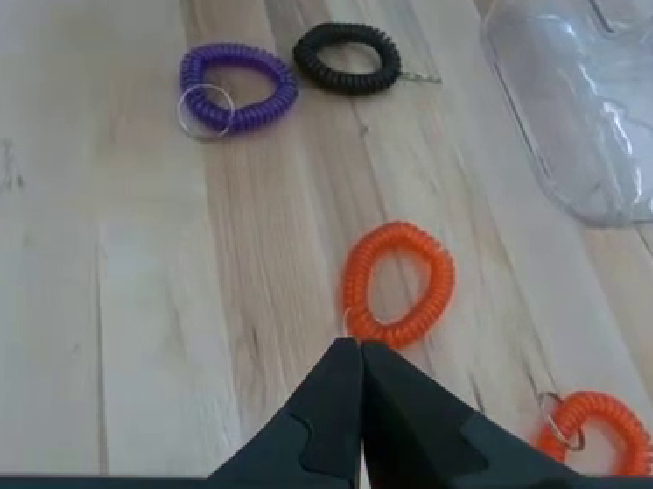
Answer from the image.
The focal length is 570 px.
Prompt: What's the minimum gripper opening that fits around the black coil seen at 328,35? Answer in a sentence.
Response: The estimated width of the black coil seen at 328,35 is 55 millimetres.

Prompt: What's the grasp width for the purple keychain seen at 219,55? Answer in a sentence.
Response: The breadth of the purple keychain seen at 219,55 is about 52 millimetres.

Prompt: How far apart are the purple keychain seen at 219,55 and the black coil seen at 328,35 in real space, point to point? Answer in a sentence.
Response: The purple keychain seen at 219,55 and the black coil seen at 328,35 sit about 59 millimetres from each other.

